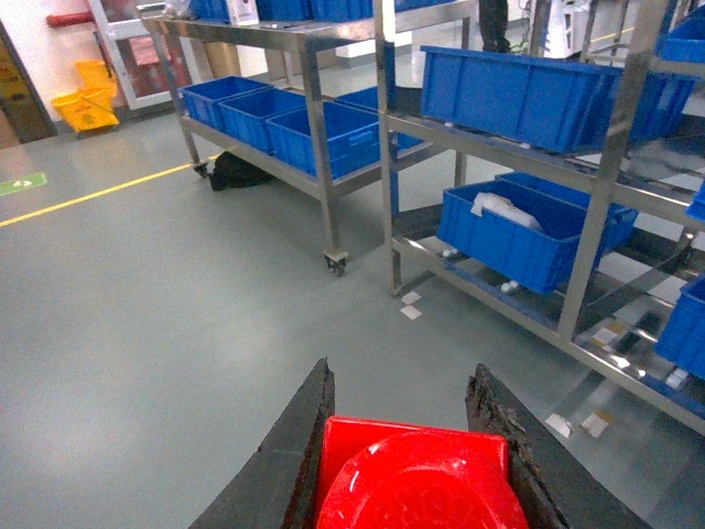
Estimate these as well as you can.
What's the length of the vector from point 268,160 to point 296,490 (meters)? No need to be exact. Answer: 1.9 m
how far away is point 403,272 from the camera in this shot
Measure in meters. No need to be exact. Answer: 1.8 m
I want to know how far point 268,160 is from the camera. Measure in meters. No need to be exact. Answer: 1.8 m
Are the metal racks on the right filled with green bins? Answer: No, the bins on the metal racks are blue.
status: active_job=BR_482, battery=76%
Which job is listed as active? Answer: The active job is BR_482.
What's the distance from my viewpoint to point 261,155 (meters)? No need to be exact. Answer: 1.9 m
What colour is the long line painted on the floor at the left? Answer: Yellow
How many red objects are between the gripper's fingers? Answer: One
